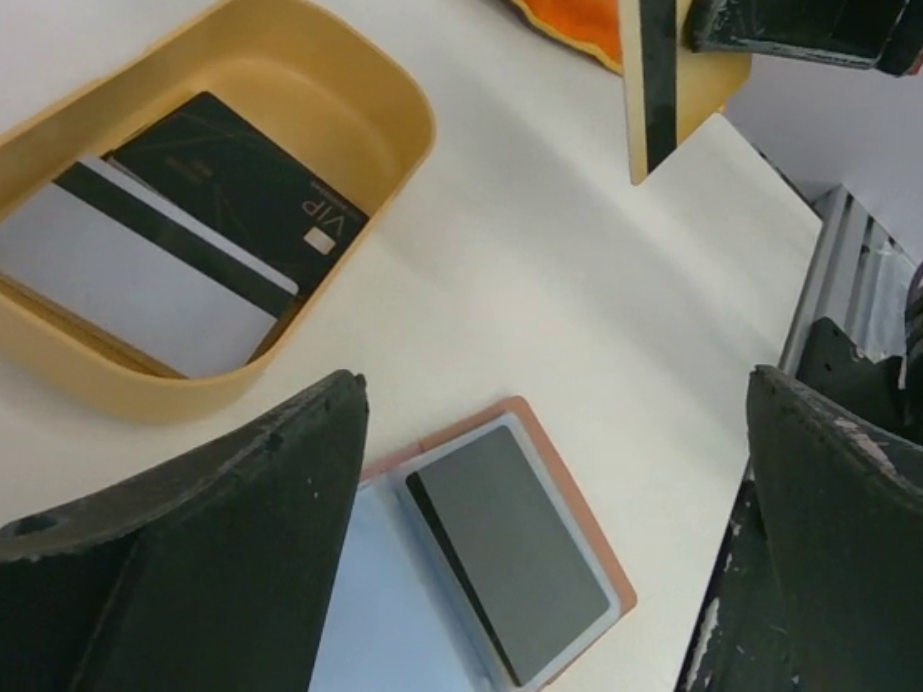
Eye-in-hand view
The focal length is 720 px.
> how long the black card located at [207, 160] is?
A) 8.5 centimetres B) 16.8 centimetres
A)
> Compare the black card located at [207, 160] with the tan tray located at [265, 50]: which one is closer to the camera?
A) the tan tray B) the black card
B)
